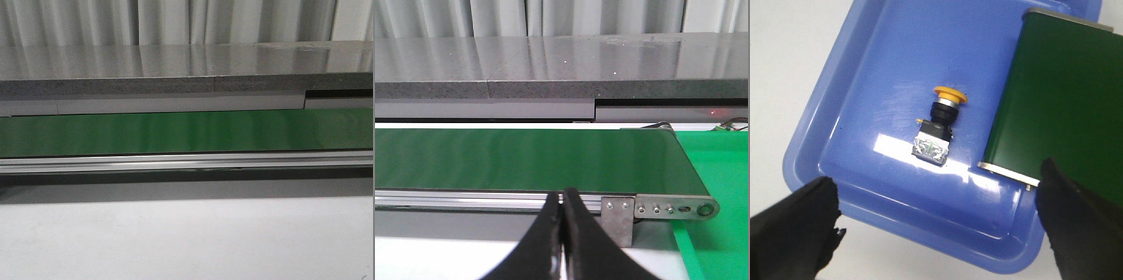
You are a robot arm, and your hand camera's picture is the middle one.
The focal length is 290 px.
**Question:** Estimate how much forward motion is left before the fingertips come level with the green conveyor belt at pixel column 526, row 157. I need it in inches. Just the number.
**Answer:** 9.1

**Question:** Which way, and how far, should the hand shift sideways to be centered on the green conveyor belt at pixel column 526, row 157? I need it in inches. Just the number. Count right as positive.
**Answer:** -1.8

